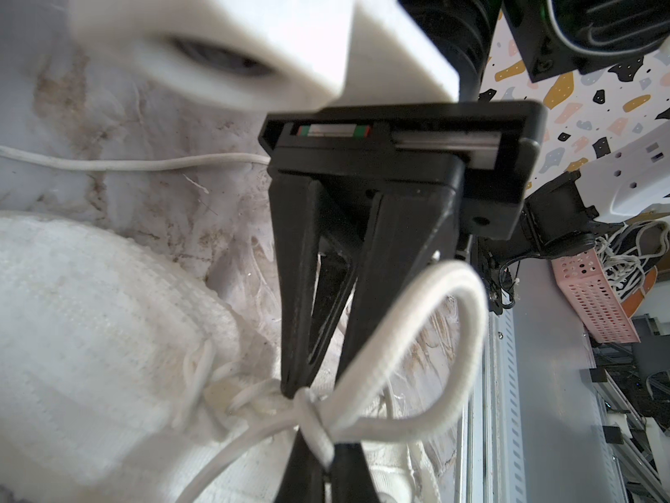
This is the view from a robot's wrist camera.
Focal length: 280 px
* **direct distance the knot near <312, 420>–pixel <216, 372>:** 58 millimetres
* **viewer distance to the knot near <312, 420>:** 74 millimetres
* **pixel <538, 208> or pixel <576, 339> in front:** Pixel <538, 208>
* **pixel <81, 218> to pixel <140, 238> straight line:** 26 millimetres
